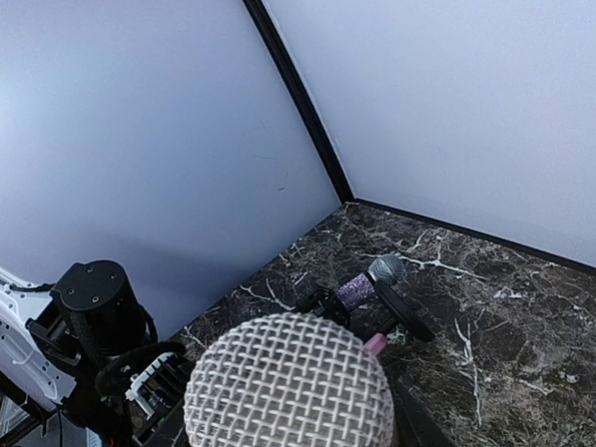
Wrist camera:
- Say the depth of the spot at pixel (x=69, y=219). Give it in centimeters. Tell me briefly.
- Approximately 60.2 cm.
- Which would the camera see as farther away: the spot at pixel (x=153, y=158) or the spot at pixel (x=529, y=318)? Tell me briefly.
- It would be the spot at pixel (x=153, y=158).
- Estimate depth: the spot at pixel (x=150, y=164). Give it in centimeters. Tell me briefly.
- Estimated at 67.0 cm.
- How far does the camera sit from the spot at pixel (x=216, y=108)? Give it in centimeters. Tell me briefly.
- That's 71.5 cm.
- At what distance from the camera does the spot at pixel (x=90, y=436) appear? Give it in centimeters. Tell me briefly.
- 52.1 cm or so.
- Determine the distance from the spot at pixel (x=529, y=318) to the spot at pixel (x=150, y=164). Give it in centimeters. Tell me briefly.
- They're about 73.7 cm apart.
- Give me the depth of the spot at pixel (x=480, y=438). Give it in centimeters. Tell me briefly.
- 29.3 cm.
